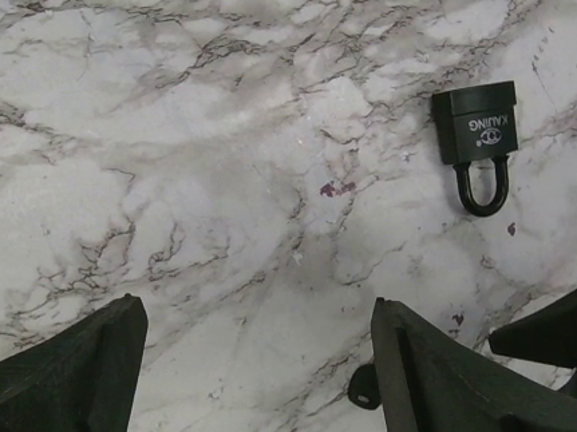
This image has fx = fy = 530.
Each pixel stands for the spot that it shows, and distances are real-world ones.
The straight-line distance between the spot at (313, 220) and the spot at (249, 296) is 2.5 in.
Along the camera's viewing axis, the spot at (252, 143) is 12.5 in out.
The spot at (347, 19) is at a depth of 13.4 in.
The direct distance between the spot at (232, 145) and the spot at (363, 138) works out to 3.5 in.
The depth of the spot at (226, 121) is 12.2 in.
